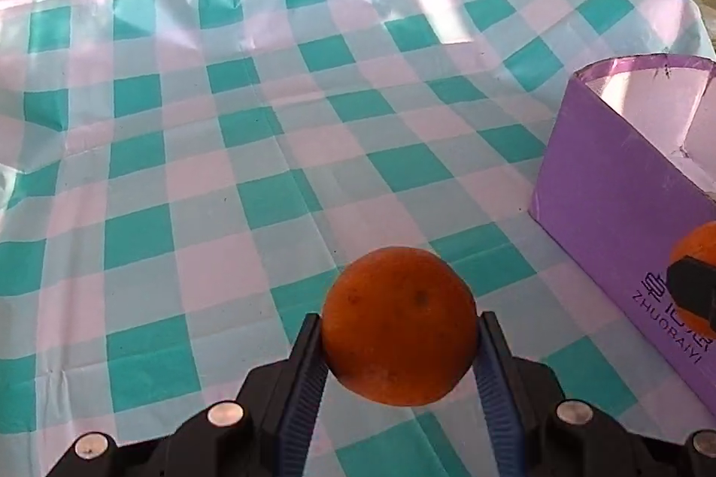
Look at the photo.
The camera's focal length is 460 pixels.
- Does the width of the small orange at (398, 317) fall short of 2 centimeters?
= no
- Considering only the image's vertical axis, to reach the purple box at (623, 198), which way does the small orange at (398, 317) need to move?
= up
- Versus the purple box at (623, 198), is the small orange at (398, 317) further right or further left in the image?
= left
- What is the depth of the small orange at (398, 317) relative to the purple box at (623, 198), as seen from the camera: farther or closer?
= closer
